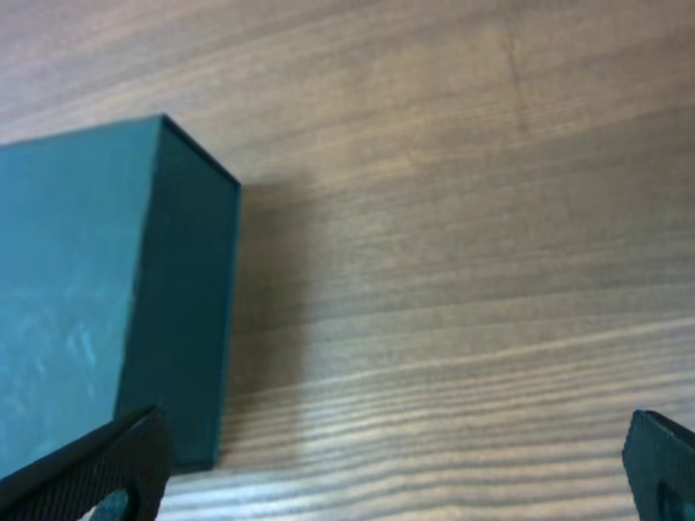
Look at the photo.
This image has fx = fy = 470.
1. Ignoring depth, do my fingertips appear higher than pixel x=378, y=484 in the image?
yes
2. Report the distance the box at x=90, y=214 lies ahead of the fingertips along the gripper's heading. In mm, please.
152 mm
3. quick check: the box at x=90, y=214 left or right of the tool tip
left
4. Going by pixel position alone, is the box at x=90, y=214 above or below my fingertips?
above
